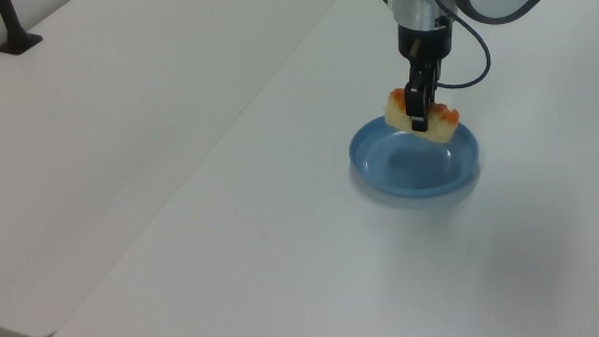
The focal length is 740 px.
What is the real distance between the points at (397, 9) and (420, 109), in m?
0.14
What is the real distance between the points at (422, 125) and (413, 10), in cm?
19.1
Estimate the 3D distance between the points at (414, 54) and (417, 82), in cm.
3.8
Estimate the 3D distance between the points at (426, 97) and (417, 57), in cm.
7.1
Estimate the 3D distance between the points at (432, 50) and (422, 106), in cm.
8.1
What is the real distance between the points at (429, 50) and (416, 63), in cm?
2.8
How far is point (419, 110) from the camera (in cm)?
102.1
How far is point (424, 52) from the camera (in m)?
0.99
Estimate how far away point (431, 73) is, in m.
1.03
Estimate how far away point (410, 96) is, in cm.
100.2
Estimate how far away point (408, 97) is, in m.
1.00
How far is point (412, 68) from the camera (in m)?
1.01
